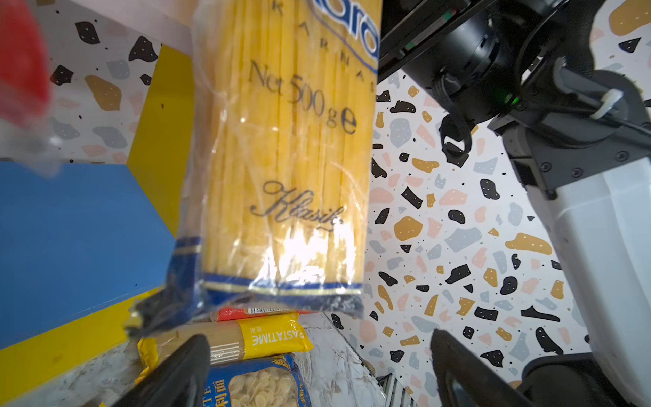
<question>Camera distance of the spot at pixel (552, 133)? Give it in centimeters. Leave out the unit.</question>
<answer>16.0</answer>
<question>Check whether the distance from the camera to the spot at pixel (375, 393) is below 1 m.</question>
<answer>Yes</answer>
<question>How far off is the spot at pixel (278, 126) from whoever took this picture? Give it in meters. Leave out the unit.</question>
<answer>0.080</answer>
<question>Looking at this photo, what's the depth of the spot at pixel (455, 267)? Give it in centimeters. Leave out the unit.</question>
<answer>53.2</answer>
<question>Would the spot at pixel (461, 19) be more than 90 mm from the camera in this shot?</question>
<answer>Yes</answer>
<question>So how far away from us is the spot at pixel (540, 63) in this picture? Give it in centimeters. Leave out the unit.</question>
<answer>16.0</answer>
